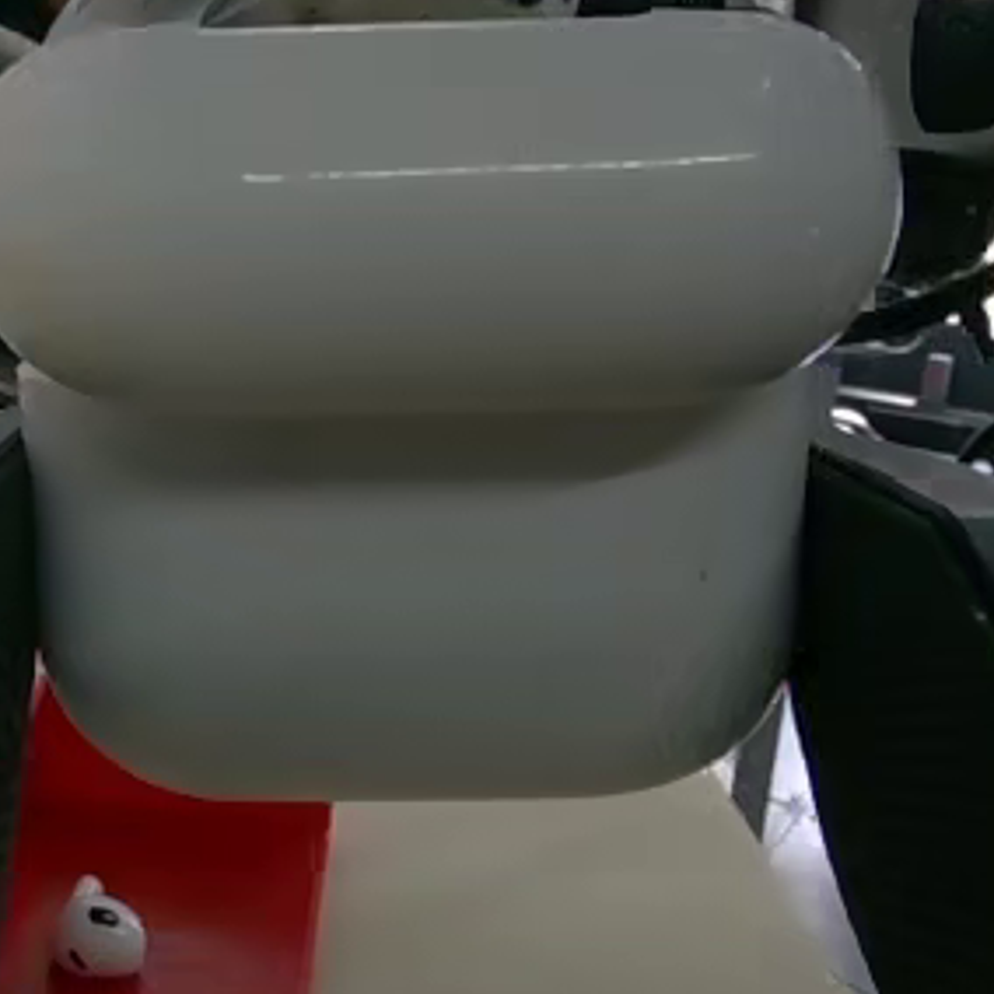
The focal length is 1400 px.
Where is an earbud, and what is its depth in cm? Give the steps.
Location: (99, 936)
Endpoints: (65, 914), (145, 958)
Apparent size = √((145 − 65)² + (958 − 914)²) = 91 px
Actual size ≈ 1.9 cm
Depth = focal length × actual size / apparent size = 1400 × 1.9 / 91 = 29.2 cm
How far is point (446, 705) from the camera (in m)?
0.087
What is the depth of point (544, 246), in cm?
7.4
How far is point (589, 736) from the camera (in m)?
0.086
